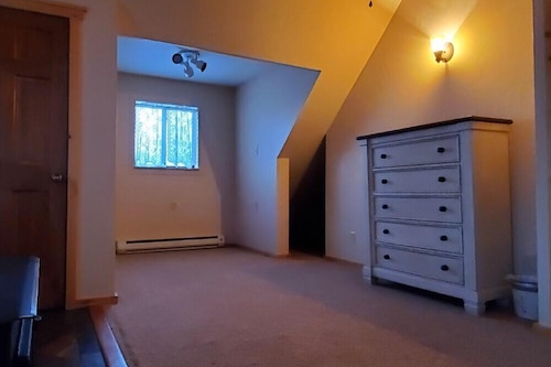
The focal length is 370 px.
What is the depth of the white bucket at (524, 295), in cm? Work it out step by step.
Edges: (522, 274), (522, 319)
True span ~ 27.1 cm
Span in the image = 319 - 274 = 45 px
Distance from the camera = focal length * true span / span in the image = 370 * 27.1 / 45 = 222.8 cm
